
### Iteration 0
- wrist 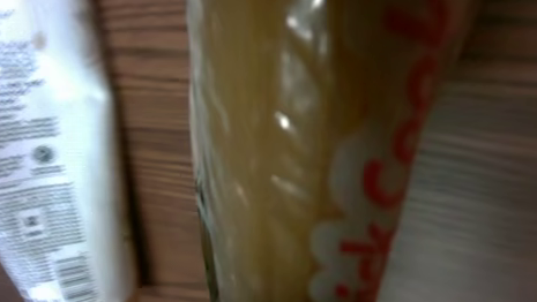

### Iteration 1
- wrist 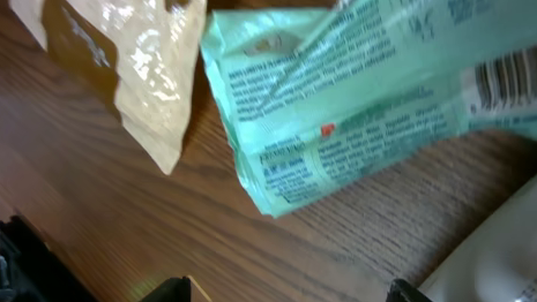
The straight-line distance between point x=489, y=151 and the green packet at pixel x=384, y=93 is 43 mm.
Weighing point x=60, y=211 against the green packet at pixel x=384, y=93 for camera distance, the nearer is the green packet at pixel x=384, y=93.
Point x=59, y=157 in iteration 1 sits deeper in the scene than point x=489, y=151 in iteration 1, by 182 mm.
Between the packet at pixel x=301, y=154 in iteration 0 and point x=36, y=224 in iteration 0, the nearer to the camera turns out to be the packet at pixel x=301, y=154 in iteration 0.
